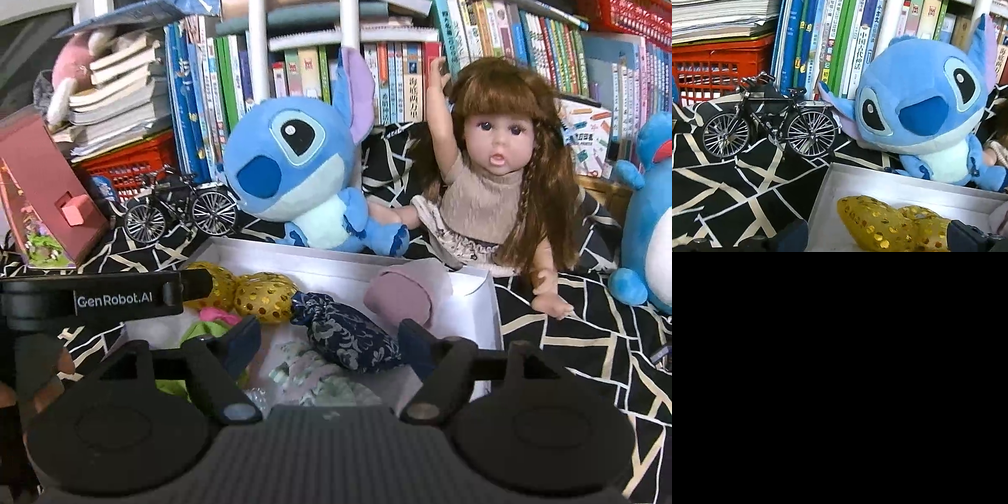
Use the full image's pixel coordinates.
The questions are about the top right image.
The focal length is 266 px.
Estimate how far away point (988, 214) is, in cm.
29.3
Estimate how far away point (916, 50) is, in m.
0.240
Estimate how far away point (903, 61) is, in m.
0.240
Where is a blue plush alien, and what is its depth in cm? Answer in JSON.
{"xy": [916, 112], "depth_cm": 23.8}
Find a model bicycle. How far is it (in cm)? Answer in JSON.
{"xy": [770, 124], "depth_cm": 31.2}
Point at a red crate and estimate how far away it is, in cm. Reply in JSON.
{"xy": [703, 67], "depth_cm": 27.4}
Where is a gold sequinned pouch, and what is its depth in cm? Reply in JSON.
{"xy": [881, 222], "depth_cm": 18.4}
